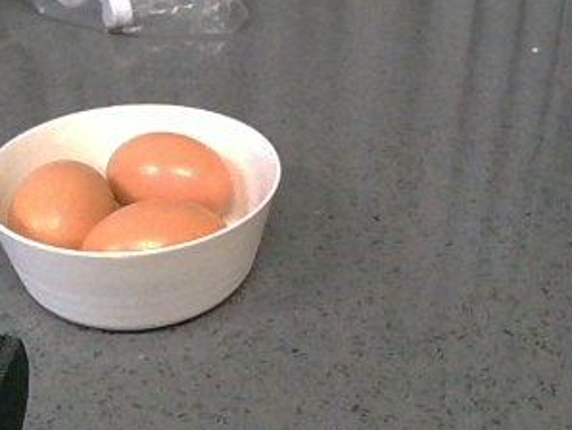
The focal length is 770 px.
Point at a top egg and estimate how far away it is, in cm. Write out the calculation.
Position in the image: (156, 166)
Opposite edges: (108, 164), (231, 177)
Size in pixels = √((231 - 108)² + (177 - 164)²) = 124 px
Real size ≈ 5.4 cm
Distance = focal length · real size / size in pixels = 770 · 5.4 / 124 = 33.5 cm
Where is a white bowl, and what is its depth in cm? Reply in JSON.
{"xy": [139, 290], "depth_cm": 27.0}
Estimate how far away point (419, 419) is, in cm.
25.6
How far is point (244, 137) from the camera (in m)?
0.338
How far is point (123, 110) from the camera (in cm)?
35.3
